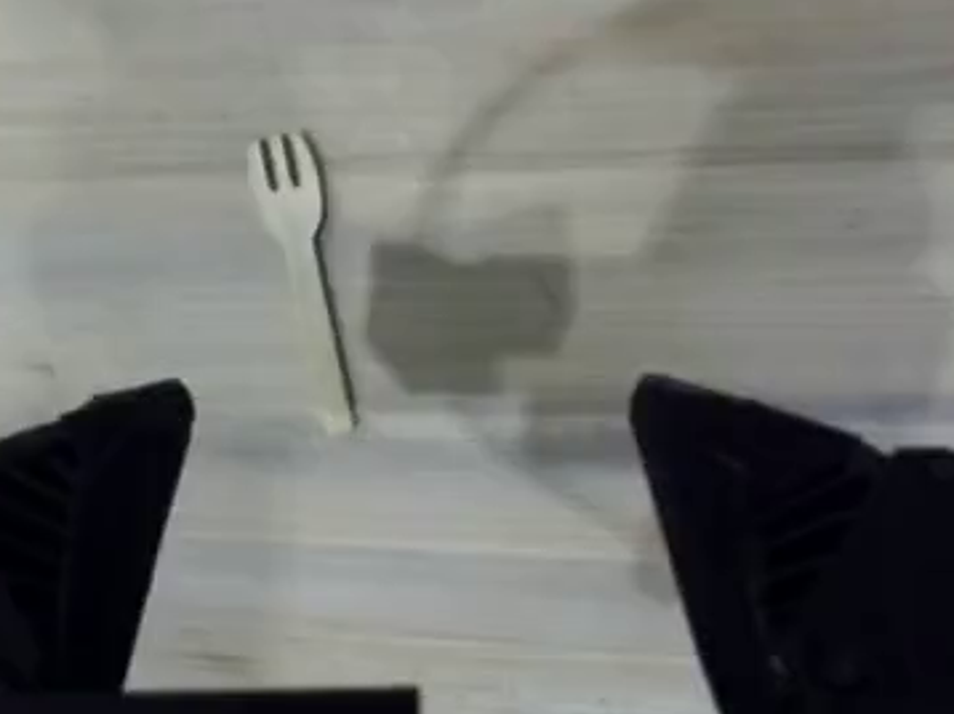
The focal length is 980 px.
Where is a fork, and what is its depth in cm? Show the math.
Pixel: (289, 185)
Edge pixels: (274, 138), (356, 422)
Apparent size = √((356 − 274)² + (422 − 138)²) = 296 px
Real size ≈ 10.8 cm
Distance from the camera = focal length × real size / apparent size = 980 × 10.8 / 296 = 35.8 cm
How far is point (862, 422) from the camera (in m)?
0.33
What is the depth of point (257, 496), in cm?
38.4
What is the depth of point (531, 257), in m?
0.34
